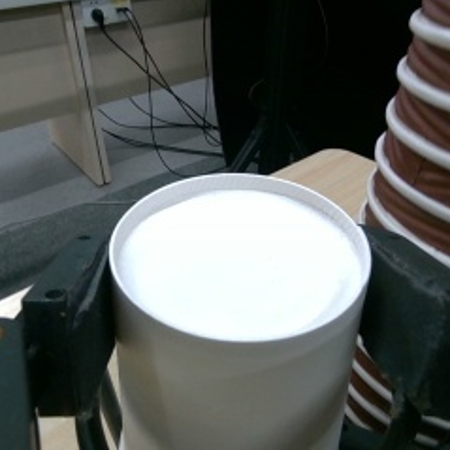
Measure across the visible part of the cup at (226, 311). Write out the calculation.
Real span ≈ 4.9 cm
Opposite edges: (115, 311), (360, 311)
Span in pixels = 360 - 115 = 245 px
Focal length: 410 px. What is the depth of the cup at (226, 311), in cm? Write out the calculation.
Distance from the camera = focal length * real span / span in pixels = 410 * 4.9 / 245 = 8.2 cm
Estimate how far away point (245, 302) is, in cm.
8.0
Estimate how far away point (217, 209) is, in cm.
10.4
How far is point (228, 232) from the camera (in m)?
0.095
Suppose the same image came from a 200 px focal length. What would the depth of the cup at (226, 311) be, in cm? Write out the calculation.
Distance from the camera = focal length * real span / span in pixels = 200 * 4.9 / 245 = 4.0 cm
